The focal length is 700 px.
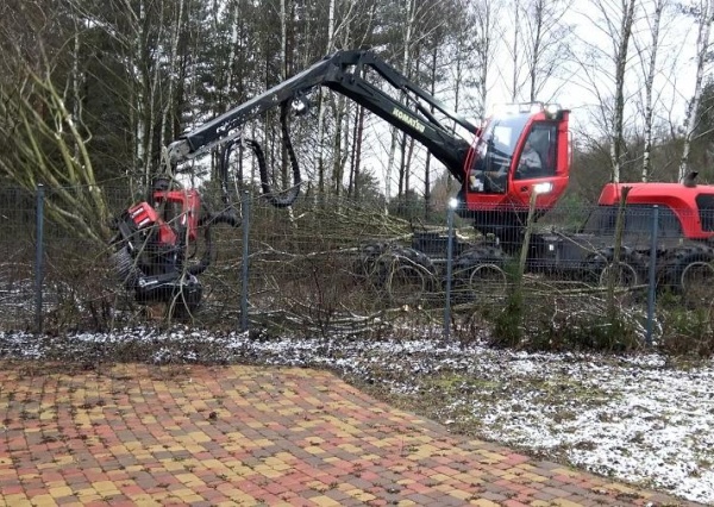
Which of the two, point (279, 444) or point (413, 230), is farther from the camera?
point (413, 230)

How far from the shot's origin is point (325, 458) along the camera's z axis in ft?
16.0

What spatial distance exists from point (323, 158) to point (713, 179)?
1838cm

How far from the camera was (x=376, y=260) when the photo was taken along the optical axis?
9.86 meters

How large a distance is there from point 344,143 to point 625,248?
15.7m

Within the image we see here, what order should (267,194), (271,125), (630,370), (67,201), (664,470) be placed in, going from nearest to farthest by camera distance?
(664,470) → (630,370) → (267,194) → (67,201) → (271,125)

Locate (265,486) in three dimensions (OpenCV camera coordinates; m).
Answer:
(-0.57, 1.45, 4.37)

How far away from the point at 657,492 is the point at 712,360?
4626mm

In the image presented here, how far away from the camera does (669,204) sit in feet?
41.8

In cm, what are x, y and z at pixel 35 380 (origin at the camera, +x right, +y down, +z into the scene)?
(-312, 123, 678)

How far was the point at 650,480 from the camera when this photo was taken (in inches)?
182

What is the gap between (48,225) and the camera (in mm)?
9266

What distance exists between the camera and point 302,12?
25234mm

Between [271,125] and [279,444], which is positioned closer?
[279,444]

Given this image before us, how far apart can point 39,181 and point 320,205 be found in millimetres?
8928

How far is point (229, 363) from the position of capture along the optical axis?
25.3 feet

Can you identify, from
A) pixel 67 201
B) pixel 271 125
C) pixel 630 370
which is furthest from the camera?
pixel 271 125

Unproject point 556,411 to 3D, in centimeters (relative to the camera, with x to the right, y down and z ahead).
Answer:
(176, 139, 617)

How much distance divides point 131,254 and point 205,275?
3.28 feet

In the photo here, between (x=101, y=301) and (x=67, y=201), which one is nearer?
(x=101, y=301)

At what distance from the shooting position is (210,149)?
9820mm

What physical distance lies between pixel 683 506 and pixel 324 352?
15.7 feet

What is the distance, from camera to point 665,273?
440 inches
